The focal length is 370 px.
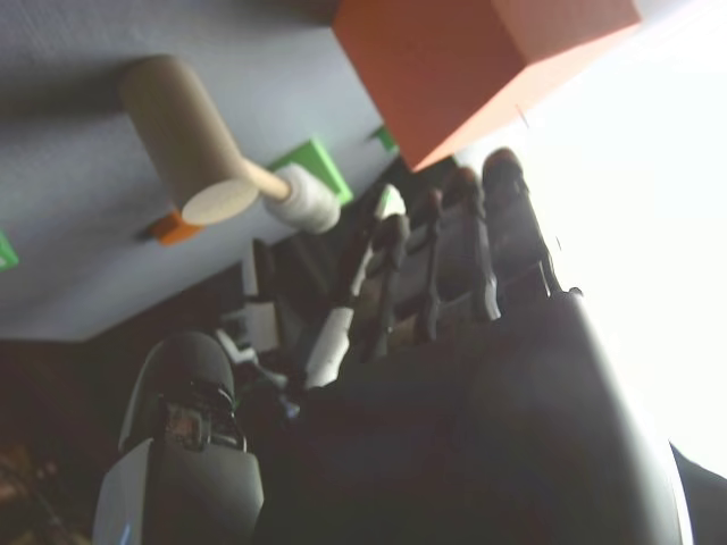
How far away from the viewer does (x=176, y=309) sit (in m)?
0.838

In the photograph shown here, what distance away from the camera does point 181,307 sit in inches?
33.12

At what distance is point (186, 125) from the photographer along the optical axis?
6.96 inches

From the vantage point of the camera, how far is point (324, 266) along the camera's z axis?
3.170 ft

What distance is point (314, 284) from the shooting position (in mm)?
954

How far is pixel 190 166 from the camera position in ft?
0.565

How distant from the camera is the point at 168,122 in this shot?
6.94 inches

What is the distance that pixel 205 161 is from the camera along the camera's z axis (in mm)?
174

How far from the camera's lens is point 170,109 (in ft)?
0.583
